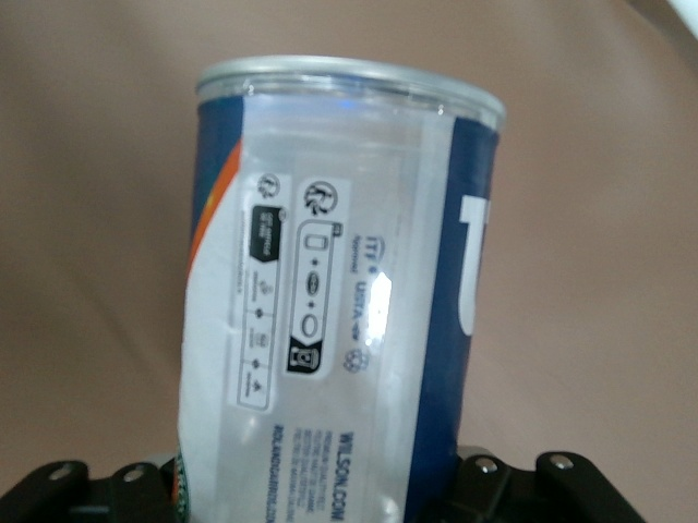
the spot at x=658, y=470 or the spot at x=290, y=169 nearer to camera
spot at x=290, y=169
The spot at x=398, y=108 is it farther from camera than the spot at x=638, y=426? Yes or no?
No.
From the camera's point of view, is the spot at x=539, y=235 or the spot at x=392, y=85 farther away?
spot at x=539, y=235
Can you measure the spot at x=398, y=108 to the spot at x=72, y=184 (cm)?
34.5
What distance separates the spot at x=72, y=184 from the camera (cm)?
33.3
How far is the spot at x=658, y=470 away from the spot at x=539, y=235 (cm)?
20.7
